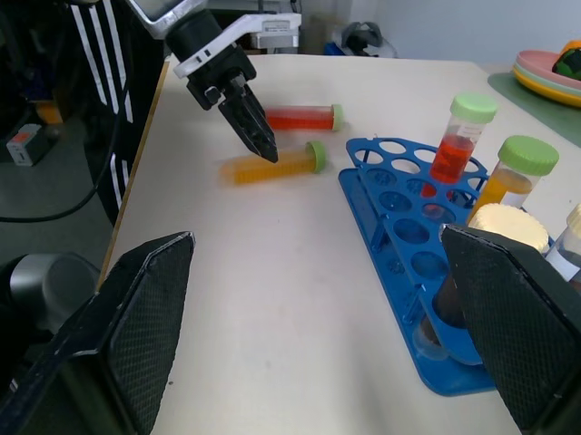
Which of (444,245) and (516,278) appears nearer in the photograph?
(516,278)

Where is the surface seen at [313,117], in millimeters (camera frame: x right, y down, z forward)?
(37, -126, 450)

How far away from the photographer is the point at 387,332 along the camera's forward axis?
258 mm

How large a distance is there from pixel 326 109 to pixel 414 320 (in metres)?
0.321

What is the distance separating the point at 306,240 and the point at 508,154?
169mm

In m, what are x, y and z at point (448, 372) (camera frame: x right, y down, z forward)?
(0.107, 0.101, 0.231)

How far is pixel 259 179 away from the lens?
0.379 metres

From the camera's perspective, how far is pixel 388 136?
0.465 metres

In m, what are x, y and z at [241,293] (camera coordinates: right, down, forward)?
(-0.033, 0.059, 0.277)

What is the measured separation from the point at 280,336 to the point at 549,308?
8.17 inches

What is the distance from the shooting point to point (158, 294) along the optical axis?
0.074 meters

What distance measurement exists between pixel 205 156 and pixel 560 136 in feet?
1.662

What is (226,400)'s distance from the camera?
0.713ft

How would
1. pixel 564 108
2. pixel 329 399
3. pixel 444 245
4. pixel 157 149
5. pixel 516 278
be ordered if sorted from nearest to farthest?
pixel 516 278
pixel 444 245
pixel 329 399
pixel 157 149
pixel 564 108

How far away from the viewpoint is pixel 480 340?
81 millimetres

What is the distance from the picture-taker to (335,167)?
1.336 feet

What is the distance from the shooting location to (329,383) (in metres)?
0.228

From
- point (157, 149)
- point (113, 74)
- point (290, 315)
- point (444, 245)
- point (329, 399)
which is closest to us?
point (444, 245)

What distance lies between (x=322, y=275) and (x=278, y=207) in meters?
0.090

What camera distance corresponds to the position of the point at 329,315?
10.48 inches

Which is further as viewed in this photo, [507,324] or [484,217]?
[484,217]

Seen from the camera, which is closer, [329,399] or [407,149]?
[329,399]
